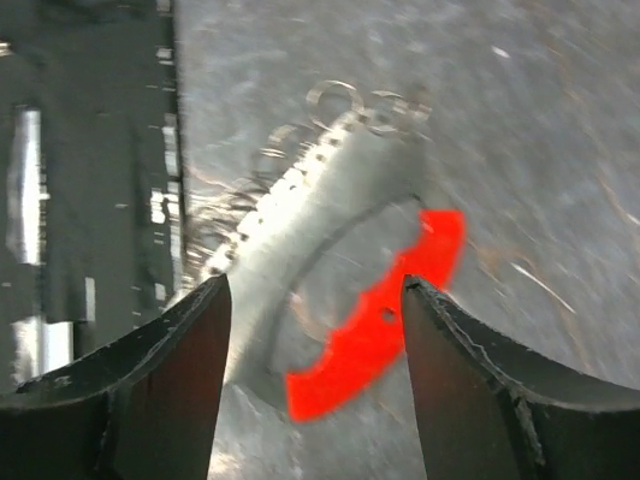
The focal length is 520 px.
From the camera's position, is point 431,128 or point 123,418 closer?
point 123,418

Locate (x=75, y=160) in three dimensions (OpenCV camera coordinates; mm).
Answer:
(-110, -36, 232)

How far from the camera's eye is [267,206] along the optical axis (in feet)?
0.776

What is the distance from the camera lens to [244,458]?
0.219 m

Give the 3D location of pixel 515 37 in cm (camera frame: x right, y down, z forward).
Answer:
(10.0, -10.3, 26.2)

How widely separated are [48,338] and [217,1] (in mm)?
175

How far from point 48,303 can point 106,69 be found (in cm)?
11.0

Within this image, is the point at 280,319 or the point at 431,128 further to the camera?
the point at 431,128

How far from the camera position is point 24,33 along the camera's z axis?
23.8cm

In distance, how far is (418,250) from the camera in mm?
239

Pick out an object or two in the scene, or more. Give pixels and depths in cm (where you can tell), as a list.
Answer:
- red tag (379, 323): 23.0 cm
- keyring (309, 200)

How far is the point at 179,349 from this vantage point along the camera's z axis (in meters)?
0.097

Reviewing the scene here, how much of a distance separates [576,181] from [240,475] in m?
0.205

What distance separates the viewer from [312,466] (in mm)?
220

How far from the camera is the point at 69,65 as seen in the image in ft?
0.782

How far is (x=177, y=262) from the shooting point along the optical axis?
23.0 centimetres

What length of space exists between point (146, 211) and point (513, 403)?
0.649 ft

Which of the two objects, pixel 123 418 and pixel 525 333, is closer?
pixel 123 418
